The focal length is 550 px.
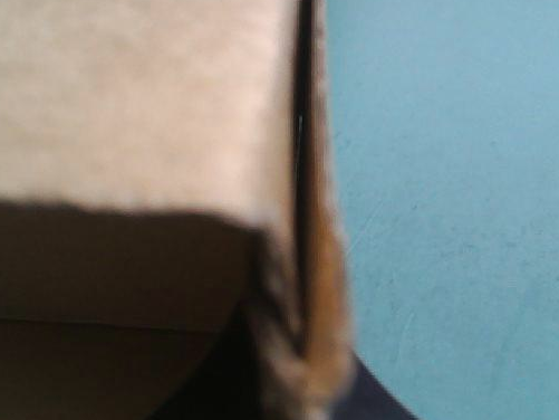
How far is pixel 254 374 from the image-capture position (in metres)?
0.088

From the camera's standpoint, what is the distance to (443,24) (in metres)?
0.402

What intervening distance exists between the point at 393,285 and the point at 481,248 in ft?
0.176

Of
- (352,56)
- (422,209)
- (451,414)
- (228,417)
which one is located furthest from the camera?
(352,56)

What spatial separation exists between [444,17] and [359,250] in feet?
0.719

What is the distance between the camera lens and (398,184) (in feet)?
1.022

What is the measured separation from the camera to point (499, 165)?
1.059 feet

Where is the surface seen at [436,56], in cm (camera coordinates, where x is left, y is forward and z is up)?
(-10.8, 37.9, 10.6)

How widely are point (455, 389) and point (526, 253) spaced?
0.087 meters

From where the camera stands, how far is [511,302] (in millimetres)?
271

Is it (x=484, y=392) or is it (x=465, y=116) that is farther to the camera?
(x=465, y=116)

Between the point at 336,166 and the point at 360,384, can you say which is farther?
the point at 336,166

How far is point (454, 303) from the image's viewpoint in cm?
26.9

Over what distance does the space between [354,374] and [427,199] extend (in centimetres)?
22.9

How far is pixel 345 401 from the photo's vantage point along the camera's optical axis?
3.17 inches

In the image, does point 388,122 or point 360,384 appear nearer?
point 360,384

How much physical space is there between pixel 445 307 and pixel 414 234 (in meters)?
0.043

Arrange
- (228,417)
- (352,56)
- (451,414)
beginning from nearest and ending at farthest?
(228,417) < (451,414) < (352,56)

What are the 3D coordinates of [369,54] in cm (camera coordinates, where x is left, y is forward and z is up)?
(-6.2, 37.9, 10.8)

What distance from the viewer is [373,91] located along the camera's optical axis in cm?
35.7

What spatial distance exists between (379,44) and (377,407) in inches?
13.51

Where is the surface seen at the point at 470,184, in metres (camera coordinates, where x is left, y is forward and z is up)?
(-0.108, 0.313, 0.014)

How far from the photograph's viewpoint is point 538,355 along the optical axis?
0.839ft
